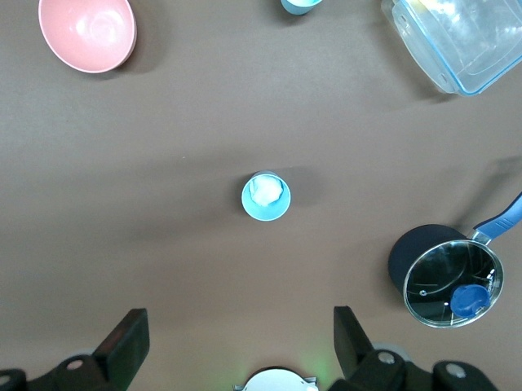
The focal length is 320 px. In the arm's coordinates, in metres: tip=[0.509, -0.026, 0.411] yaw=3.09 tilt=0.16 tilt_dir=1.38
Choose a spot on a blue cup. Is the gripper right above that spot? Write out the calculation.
Blue cup: pixel (271, 212)
Spot straight below the gripper: (259, 167)
Offset right in the image ≈ 0.020 m
Offset up in the image ≈ -0.071 m
Image right, in the arm's axes = (cos(yaw), sin(yaw)) = (cos(3.09), sin(3.09)) = (-0.999, 0.052)
Image up, in the arm's axes = (-sin(yaw), cos(yaw)) = (-0.052, -0.999)
Move = offset right · image right + offset up · image up = 0.020 · (-0.999, 0.052) + (-0.071) · (-0.052, -0.999) = (-0.016, 0.072) m
Target = tip + move = (0.509, -0.026) + (-0.016, 0.072) = (0.493, 0.046) m
Length of the move = √((-0.016)² + 0.072²) = 0.074 m
Lined up (within 0.02 m)? 0.074 ≥ 0.02, so no
